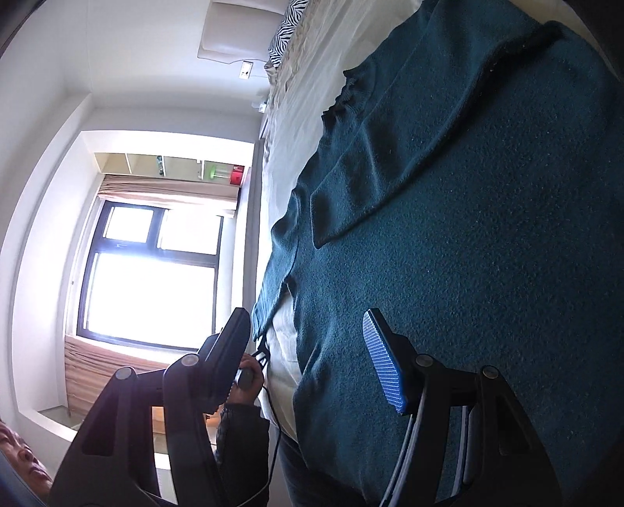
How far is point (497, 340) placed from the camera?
0.096 metres

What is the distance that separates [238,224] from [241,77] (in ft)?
5.129

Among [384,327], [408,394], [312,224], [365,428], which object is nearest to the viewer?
[408,394]

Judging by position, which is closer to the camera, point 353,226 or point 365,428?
point 365,428

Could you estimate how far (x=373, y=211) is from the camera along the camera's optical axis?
227 mm

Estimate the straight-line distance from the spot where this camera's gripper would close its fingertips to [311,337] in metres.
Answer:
0.212

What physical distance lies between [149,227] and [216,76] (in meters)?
2.088

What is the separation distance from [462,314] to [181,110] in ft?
9.812

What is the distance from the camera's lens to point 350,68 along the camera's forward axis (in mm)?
305

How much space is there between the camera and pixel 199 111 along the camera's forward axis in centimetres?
218.7

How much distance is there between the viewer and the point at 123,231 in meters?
2.631

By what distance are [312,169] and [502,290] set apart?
365 mm

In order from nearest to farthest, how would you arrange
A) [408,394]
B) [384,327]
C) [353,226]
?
[408,394] → [384,327] → [353,226]

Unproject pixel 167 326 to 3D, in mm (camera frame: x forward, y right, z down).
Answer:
(2479, -1691, 880)

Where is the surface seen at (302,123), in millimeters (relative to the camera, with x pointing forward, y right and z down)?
(514, -13, -308)

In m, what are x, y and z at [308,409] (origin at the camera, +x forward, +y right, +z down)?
(0.291, 0.002, 0.219)

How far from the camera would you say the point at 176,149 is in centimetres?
220.4

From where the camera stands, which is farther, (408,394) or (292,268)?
(292,268)

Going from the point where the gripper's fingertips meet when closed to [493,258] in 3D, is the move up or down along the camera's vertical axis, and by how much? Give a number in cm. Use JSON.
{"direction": "up", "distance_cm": 3.4}

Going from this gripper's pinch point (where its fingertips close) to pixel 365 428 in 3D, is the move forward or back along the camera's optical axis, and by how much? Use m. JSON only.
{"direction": "forward", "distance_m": 0.053}

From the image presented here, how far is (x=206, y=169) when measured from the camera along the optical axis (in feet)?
8.992

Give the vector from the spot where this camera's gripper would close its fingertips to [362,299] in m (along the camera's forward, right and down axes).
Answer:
(0.098, 0.052, 0.008)

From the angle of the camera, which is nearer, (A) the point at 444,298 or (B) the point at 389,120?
(A) the point at 444,298

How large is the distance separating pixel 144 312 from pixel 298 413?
115.27 inches

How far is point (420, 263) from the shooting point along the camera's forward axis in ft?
0.538

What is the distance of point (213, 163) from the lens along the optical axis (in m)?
2.671

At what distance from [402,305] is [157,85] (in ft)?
9.834
